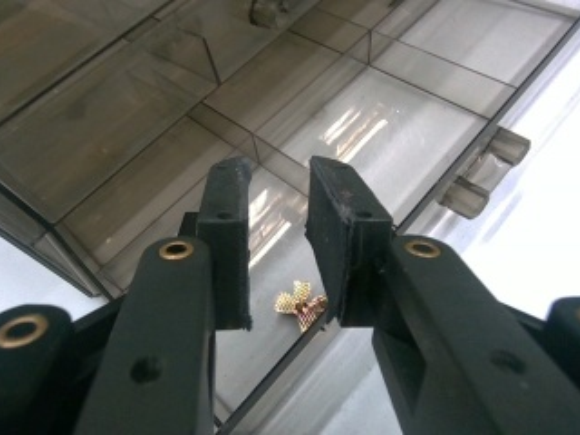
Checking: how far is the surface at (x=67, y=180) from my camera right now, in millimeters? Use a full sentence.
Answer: The surface at (x=67, y=180) is at a depth of 109 millimeters.
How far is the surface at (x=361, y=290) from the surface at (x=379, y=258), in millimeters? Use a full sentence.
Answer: The direct distance between the surface at (x=361, y=290) and the surface at (x=379, y=258) works out to 8 millimeters.
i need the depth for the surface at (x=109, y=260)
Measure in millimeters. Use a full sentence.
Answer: Along the camera's viewing axis, the surface at (x=109, y=260) is 145 millimeters out.
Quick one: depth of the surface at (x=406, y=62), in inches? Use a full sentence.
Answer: The depth of the surface at (x=406, y=62) is 7.3 inches.
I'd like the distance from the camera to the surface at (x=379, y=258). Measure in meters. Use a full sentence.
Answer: The surface at (x=379, y=258) has a depth from the camera of 0.081 meters.
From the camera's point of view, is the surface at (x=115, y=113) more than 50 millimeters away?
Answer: Yes.
